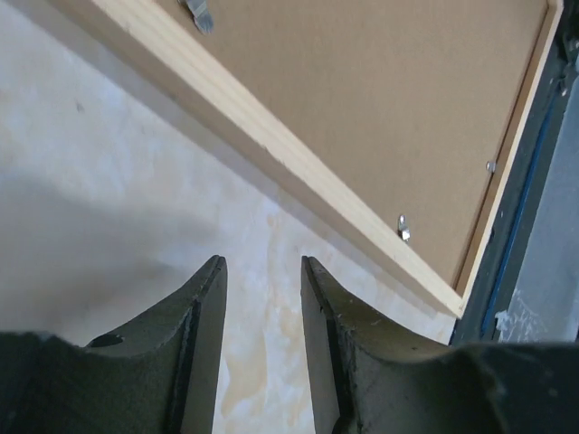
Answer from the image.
The actual distance between the spot at (81, 275) and the spot at (249, 285) is close to 7.9cm.
The range from the camera to the spot at (562, 33) is 46.5cm.
The spot at (252, 99) appears at a camera distance of 15.6cm.
